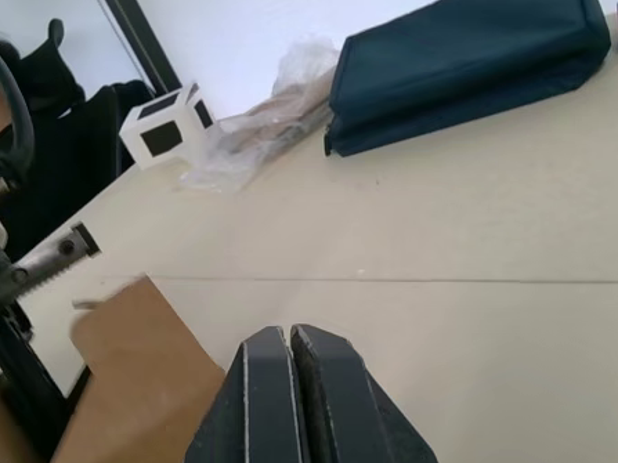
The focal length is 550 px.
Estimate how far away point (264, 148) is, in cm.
57.7
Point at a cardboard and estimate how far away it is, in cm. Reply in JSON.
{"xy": [136, 373], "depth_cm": 14.8}
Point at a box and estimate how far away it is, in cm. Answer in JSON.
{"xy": [163, 129], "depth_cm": 76.4}
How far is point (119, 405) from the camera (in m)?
0.15
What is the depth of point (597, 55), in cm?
40.4
